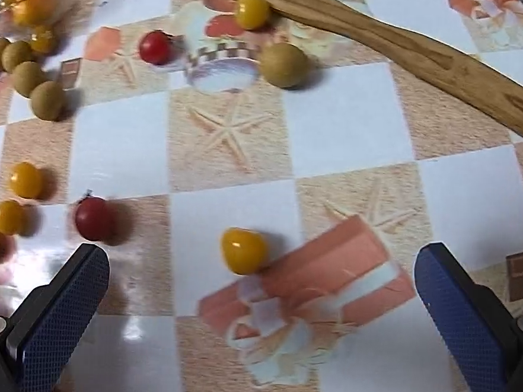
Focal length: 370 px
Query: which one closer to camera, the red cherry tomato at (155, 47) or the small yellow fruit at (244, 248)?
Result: The small yellow fruit
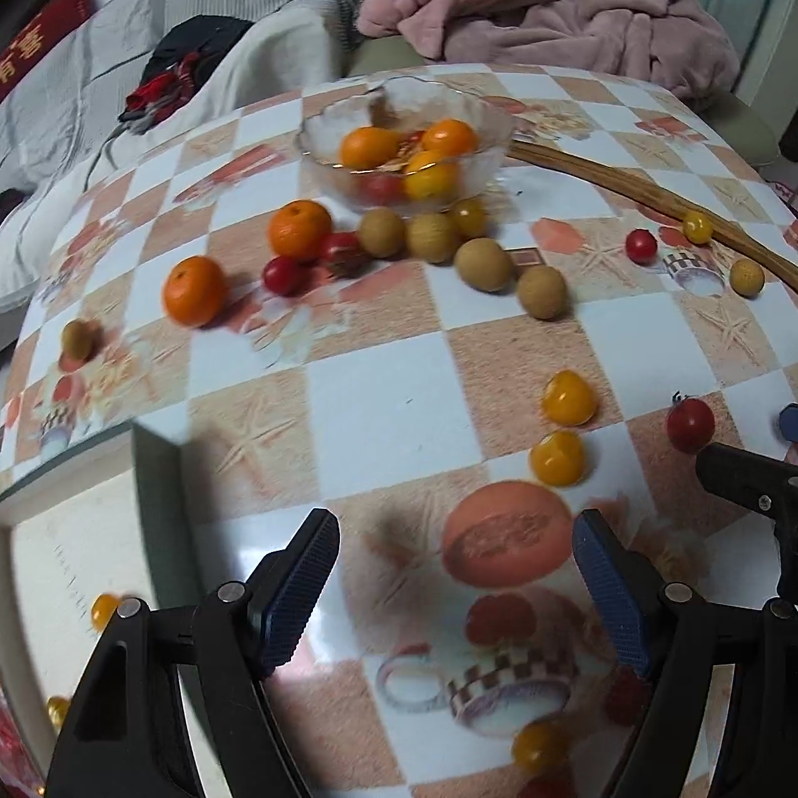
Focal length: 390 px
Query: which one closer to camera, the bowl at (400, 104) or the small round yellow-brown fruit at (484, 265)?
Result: The small round yellow-brown fruit
